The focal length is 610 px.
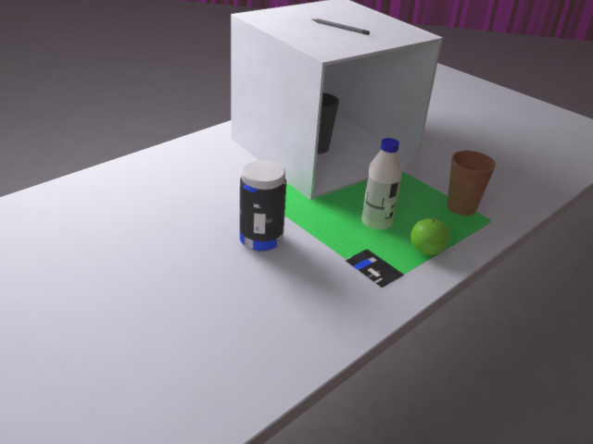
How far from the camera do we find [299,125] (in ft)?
3.63

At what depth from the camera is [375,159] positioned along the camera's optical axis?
103.5 cm

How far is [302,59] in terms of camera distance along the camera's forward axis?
3.416 feet

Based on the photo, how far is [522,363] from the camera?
1.74m

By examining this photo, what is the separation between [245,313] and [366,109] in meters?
0.66

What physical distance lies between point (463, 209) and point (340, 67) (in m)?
0.48

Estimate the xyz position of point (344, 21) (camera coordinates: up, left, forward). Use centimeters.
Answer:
(39.6, -9.4, 119.3)

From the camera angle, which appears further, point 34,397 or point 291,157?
point 291,157

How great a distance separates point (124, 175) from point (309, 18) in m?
0.48

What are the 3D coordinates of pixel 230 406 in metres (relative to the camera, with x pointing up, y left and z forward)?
(-0.231, 0.083, 0.756)

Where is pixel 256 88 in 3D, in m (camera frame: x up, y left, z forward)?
(0.264, 0.079, 1.192)

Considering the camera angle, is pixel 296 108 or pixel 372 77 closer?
pixel 296 108

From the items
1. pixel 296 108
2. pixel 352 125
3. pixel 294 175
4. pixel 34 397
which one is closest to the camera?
pixel 34 397

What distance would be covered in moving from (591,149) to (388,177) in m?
0.66

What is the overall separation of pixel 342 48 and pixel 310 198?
0.28 meters

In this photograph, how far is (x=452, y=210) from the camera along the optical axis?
114.8cm

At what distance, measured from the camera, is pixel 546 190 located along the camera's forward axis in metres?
1.24

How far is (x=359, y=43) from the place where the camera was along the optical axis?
1089 millimetres

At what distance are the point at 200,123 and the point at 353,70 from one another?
1.62m

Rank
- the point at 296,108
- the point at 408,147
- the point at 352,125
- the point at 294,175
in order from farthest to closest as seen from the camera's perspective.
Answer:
the point at 352,125, the point at 408,147, the point at 294,175, the point at 296,108

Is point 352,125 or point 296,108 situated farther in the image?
point 352,125

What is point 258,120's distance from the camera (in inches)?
48.19

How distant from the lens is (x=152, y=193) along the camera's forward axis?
114.1 cm
